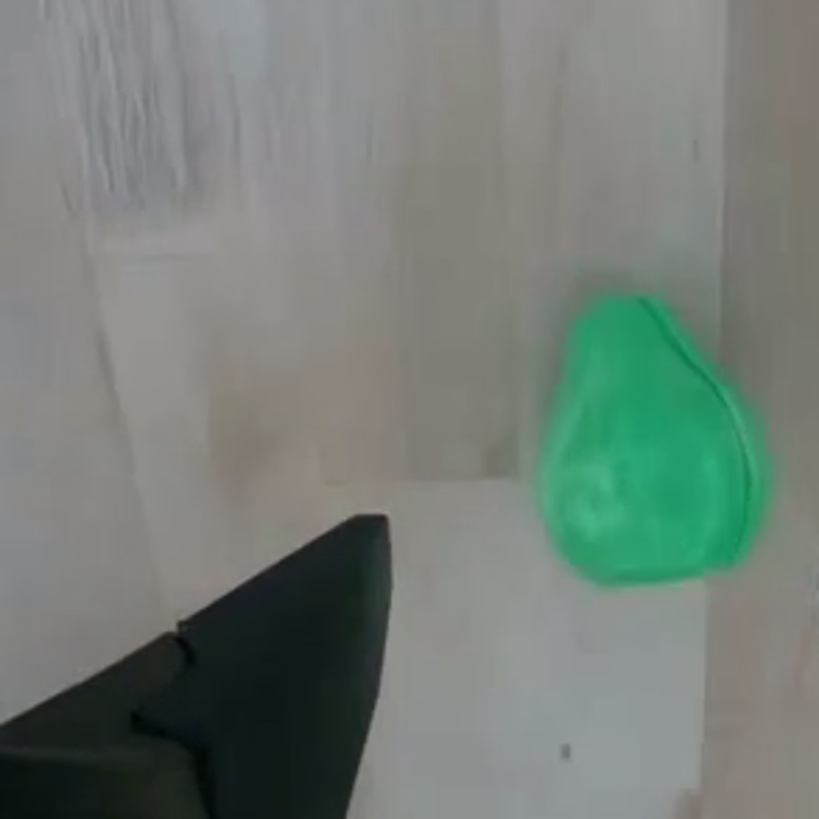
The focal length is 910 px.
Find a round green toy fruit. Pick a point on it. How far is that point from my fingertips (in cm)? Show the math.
Where the fingertips would meet: pixel (616, 564), depth ≈ 11.0 cm
Round green toy fruit: pixel (647, 443), depth ≈ 17.2 cm
Ahead = object depth - fingertip depth = 17.2 - 11.0 = 6.2 cm
Right of the fingertips ≈ 1.2 cm
Down from the fingertips ≈ -1.2 cm
Straight-line distance = √(ahead² + right² + down²) = √(6.2² + 1.2² + (-1.2)²) = 6.4 cm
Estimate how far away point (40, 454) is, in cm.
21.7
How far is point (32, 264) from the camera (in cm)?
20.1
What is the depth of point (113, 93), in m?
0.188
